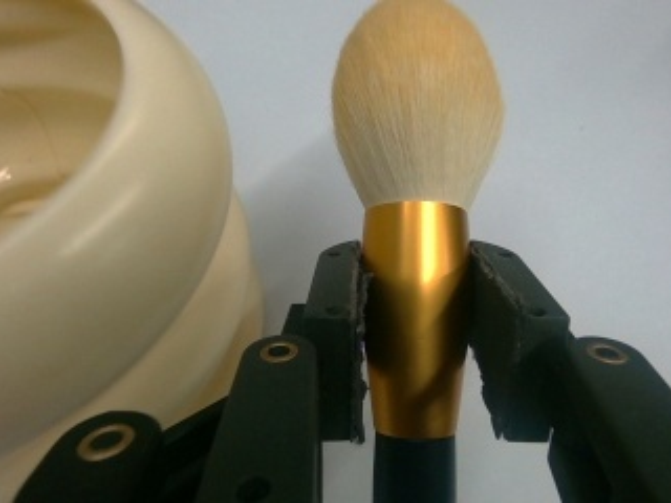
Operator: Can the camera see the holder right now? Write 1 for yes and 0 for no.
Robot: 1
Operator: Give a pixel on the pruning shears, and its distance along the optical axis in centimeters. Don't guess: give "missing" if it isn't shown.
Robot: missing
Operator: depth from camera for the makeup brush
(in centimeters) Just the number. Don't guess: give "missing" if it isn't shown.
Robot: 8.2
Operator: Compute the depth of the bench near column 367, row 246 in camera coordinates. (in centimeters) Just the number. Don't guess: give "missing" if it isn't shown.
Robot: missing
